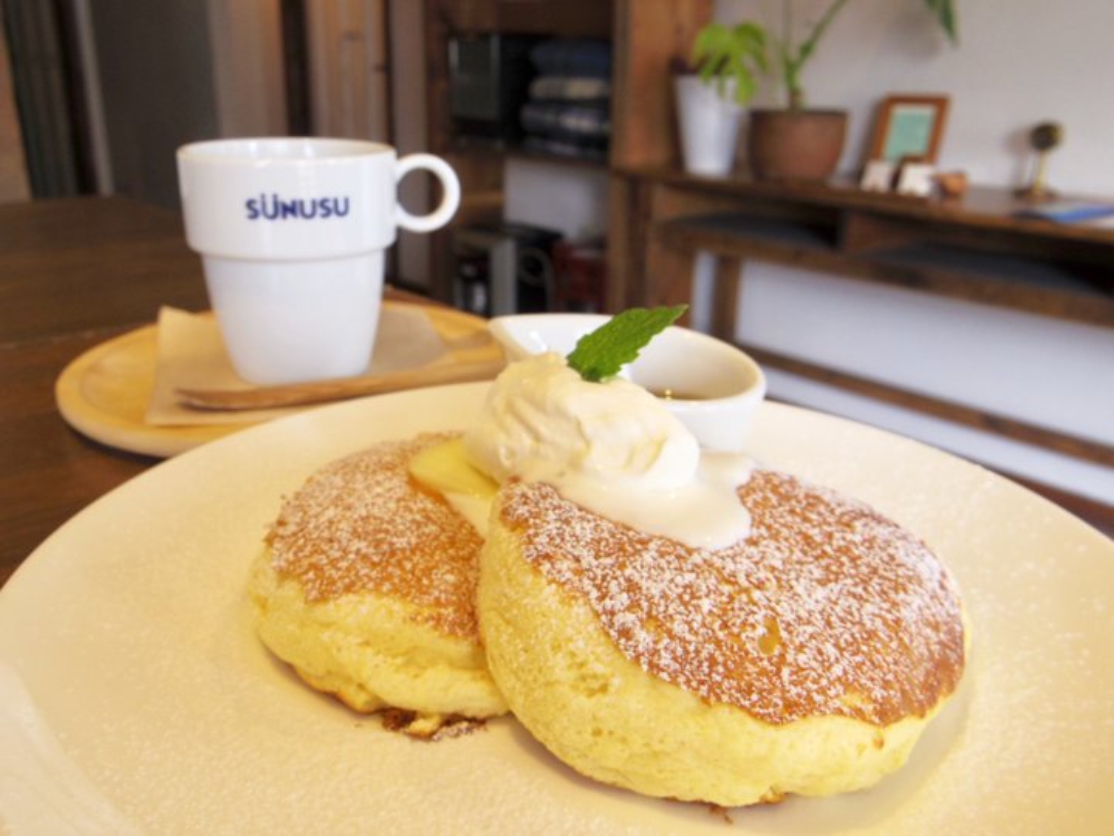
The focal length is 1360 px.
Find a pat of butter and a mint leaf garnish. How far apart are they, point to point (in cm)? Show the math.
Pat of butter: pixel (457, 480), depth ≈ 36.4 cm
Mint leaf garnish: pixel (619, 341), depth ≈ 35.8 cm
Gap in the image plane ≈ 5.7 cm
Depth gap = 36.4 − 35.8 = 0.6 cm
Total distance = √(gap in the image plane² + depth gap²) = √(5.7² + 0.6²) = 5.7 cm
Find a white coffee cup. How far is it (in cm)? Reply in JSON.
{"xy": [299, 246], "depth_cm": 45.2}
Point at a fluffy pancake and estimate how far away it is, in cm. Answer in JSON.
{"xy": [720, 643], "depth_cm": 30.3}
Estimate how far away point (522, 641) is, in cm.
31.5
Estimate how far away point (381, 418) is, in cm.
43.3
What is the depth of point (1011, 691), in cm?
32.6
